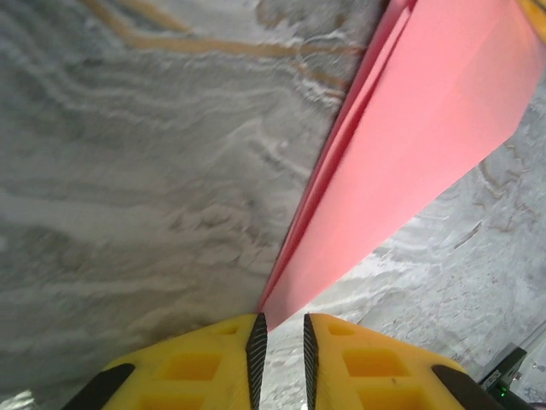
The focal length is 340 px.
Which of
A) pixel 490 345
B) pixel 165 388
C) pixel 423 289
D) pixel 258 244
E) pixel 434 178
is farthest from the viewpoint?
pixel 490 345

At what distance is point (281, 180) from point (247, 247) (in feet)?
0.06

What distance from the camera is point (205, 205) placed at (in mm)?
68

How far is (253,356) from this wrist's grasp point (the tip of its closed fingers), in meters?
0.02

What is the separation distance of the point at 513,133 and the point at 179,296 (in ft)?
0.51

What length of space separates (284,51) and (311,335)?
0.06 m

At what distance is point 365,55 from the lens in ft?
0.26

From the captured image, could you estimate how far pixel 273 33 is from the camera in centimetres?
6.3

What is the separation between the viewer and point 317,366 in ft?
0.21

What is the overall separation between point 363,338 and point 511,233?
7.24 inches

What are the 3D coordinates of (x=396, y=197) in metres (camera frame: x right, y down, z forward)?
(0.039, -0.003, 0.110)

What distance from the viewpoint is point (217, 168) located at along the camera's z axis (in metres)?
0.07

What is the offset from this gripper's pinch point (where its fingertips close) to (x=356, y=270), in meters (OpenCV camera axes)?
(0.025, -0.013, 0.020)

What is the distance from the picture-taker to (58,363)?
0.06m

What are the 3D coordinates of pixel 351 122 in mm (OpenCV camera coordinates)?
(19, -21, 84)

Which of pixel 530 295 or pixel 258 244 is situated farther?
pixel 530 295

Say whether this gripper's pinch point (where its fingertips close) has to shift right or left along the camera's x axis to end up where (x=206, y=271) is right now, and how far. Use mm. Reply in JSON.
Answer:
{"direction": "left", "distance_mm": 17}

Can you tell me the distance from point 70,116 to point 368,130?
6.8cm

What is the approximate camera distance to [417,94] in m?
0.10

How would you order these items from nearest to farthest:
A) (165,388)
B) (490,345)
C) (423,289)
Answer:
(165,388), (423,289), (490,345)

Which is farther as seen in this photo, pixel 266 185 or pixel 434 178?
pixel 434 178

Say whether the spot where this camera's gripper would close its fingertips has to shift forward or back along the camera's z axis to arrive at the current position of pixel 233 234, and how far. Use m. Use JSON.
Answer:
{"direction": "back", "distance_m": 0.017}

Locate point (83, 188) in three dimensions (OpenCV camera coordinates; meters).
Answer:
(-0.031, -0.003, 0.053)

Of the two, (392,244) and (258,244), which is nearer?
(258,244)

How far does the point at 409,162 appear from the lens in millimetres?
107

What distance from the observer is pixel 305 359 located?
0.09m

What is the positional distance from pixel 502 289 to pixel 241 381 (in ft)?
0.84
